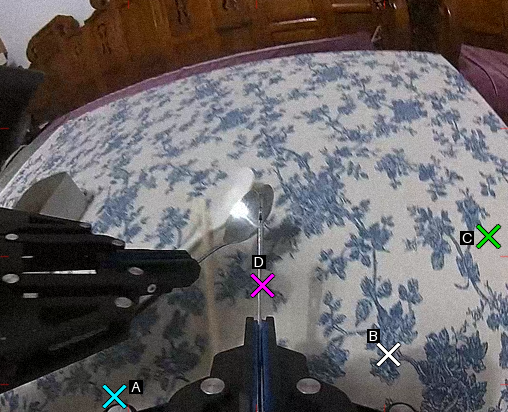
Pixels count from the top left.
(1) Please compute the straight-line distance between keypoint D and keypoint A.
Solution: roughly 14 cm
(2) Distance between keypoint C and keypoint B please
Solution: roughly 13 cm
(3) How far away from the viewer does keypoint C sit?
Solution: roughly 18 cm
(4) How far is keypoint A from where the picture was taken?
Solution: roughly 16 cm
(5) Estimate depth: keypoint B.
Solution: roughly 15 cm
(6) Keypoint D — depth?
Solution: roughly 20 cm
